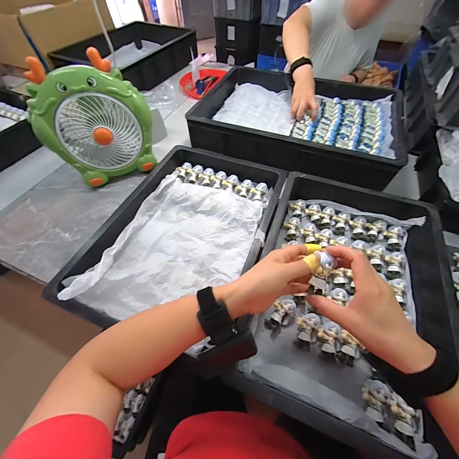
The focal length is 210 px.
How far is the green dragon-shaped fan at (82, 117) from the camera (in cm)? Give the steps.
Edges: (92, 46), (92, 187)
True span ≈ 35.6 cm
Span in pixels = 187 - 46 = 141 px
Depth = focal length * true span / span in pixels = 210 * 35.6 / 141 = 53.0 cm
